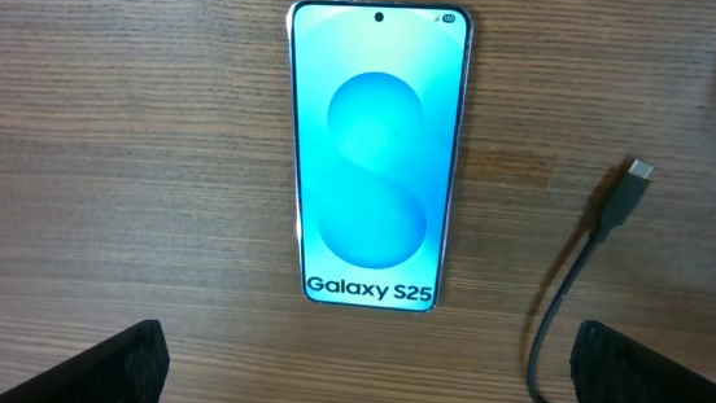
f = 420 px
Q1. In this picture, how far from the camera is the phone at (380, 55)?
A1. 16.5cm.

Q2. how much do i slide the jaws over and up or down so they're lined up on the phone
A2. Right 0.3cm and up 4.9cm.

